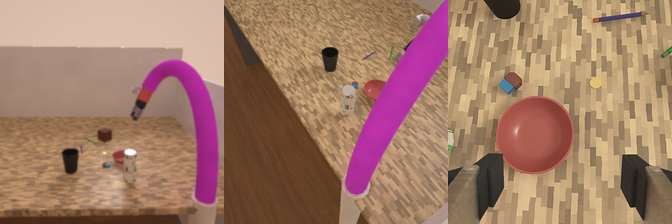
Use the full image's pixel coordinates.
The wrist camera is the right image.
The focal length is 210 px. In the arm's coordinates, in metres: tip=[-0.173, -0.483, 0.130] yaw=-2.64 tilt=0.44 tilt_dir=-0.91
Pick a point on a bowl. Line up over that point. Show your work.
Bowl: at (534, 135)
Going straight down, the gripper lands at: (573, 169)
Error right in the image ≈ -0.061 m
Error up in the image ≈ 0.053 m
Image right, in the arm's axes = (cos(yaw), sin(yaw)) = (cos(-2.64), sin(-2.64)) = (-0.877, -0.481)
Image up, in the arm's axes = (-sin(yaw), cos(yaw)) = (0.481, -0.877)
Move = error right × image right + error up × image up = -0.061 × (-0.877, -0.481) + 0.053 × (0.481, -0.877) = (0.079, -0.017) m
Target = tip + move = (-0.173, -0.483) + (0.079, -0.017) = (-0.094, -0.500) m
Length of the move = √(0.079² + (-0.017)²) = 0.081 m
Lined up to begin with (within 0.02 m)? 0.081 ≥ 0.02, so no
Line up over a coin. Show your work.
Coin: at (595, 83)
Going straight down, the gripper lands at: (573, 169)
Error right in the image ≈ 0.037 m
Error up in the image ≈ 0.140 m
Image right, in the arm's axes = (cos(yaw), sin(yaw)) = (cos(-2.64), sin(-2.64)) = (-0.877, -0.481)
Image up, in the arm's axes = (-sin(yaw), cos(yaw)) = (0.481, -0.877)
Move = error right × image right + error up × image up = 0.037 × (-0.877, -0.481) + 0.140 × (0.481, -0.877) = (0.035, -0.141) m
Target = tip + move = (-0.173, -0.483) + (0.035, -0.141) = (-0.138, -0.624) m
Length of the move = √(0.035² + (-0.141)²) = 0.145 m
Lined up to begin with (within 0.02 m)? 0.145 ≥ 0.02, so no
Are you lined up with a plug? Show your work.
Plug: at (510, 82)
Going straight down, the gripper lands at: (573, 169)
Error right in the image ≈ -0.102 m
Error up in the image ≈ 0.136 m
Image right, in the arm's axes = (cos(yaw), sin(yaw)) = (cos(-2.64), sin(-2.64)) = (-0.877, -0.481)
Image up, in the arm's axes = (-sin(yaw), cos(yaw)) = (0.481, -0.877)
Move = error right × image right + error up × image up = -0.102 × (-0.877, -0.481) + 0.136 × (0.481, -0.877) = (0.155, -0.070) m
Target = tip + move = (-0.173, -0.483) + (0.155, -0.070) = (-0.018, -0.553) m
Length of the move = √(0.155² + (-0.070)²) = 0.170 m
Lined up (within 0.02 m)? 0.170 ≥ 0.02, so no
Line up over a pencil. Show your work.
Pencil: at (618, 17)
Going straight down, the gripper lands at: (573, 169)
Error right in the image ≈ 0.081 m
Error up in the image ≈ 0.266 m
Image right, in the arm's axes = (cos(yaw), sin(yaw)) = (cos(-2.64), sin(-2.64)) = (-0.877, -0.481)
Image up, in the arm's axes = (-sin(yaw), cos(yaw)) = (0.481, -0.877)
Move = error right × image right + error up × image up = 0.081 × (-0.877, -0.481) + 0.266 × (0.481, -0.877) = (0.057, -0.272) m
Target = tip + move = (-0.173, -0.483) + (0.057, -0.272) = (-0.116, -0.755) m
Length of the move = √(0.057² + (-0.272)²) = 0.278 m
Lined up to begin with (within 0.02 m)? 0.278 ≥ 0.02, so no
